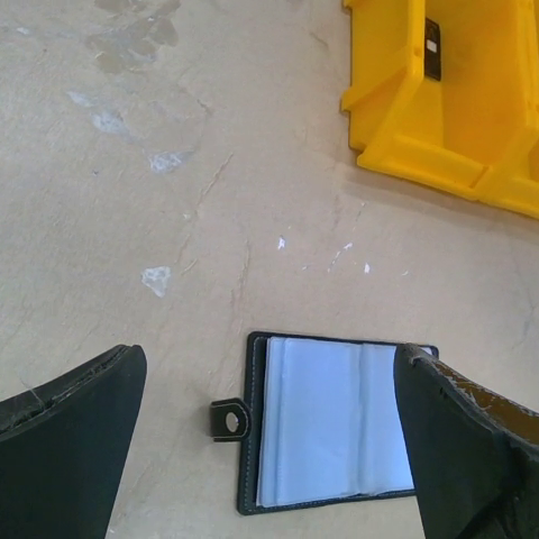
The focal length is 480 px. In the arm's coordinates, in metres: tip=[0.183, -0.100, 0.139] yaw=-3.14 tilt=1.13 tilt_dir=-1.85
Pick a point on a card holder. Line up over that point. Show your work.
Card holder: at (237, 414)
Spot straight below the gripper: (153, 366)
Gap right in the image ≈ 0.034 m
Gap up in the image ≈ -0.023 m
Image right, in the arm's axes = (cos(yaw), sin(yaw)) = (cos(-3.14), sin(-3.14)) = (-1.000, -0.002)
Image up, in the arm's axes = (-sin(yaw), cos(yaw)) = (0.002, -1.000)
Move = gap right · image right + gap up · image up = 0.034 · (-1.000, -0.002) + (-0.023) · (0.002, -1.000) = (-0.034, 0.023) m
Target = tip + move = (0.183, -0.100) + (-0.034, 0.023) = (0.149, -0.077) m
Length of the move = √((-0.034)² + 0.023²) = 0.041 m
Lined up already (within 0.02 m)? 0.041 ≥ 0.02, so no
